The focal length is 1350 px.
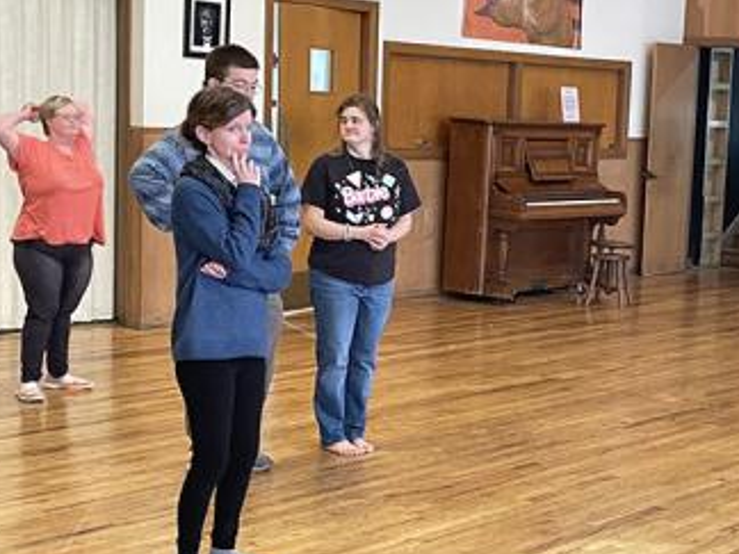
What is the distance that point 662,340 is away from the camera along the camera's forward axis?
7929 mm

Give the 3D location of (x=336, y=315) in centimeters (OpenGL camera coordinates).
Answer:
(-12, -13, -477)

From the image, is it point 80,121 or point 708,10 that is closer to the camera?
point 80,121

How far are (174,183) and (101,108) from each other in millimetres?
4133

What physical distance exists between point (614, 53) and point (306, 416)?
6.07 m

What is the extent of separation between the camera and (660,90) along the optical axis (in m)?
11.0

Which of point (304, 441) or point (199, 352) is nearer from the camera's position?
point (199, 352)

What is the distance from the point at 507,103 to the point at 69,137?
16.2 feet

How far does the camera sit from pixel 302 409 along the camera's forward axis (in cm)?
578

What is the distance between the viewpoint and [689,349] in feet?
25.0

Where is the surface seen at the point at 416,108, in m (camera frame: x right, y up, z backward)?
(0.32, 1.17, -9.31)

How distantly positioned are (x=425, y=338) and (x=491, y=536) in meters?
3.61

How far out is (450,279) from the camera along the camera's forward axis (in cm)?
936

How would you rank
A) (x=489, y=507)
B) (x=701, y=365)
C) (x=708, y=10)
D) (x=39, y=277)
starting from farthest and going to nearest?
1. (x=708, y=10)
2. (x=701, y=365)
3. (x=39, y=277)
4. (x=489, y=507)

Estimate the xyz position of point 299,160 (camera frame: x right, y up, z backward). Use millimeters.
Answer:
(-441, 741, -8561)

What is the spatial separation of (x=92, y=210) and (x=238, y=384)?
254 cm

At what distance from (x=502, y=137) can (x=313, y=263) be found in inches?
181

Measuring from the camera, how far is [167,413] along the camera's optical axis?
5586 mm

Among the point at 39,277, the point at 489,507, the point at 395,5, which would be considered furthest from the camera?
the point at 395,5

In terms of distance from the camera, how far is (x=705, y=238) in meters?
11.9

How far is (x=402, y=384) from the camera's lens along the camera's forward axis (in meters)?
6.41

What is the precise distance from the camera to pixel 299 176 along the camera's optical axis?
27.8 ft
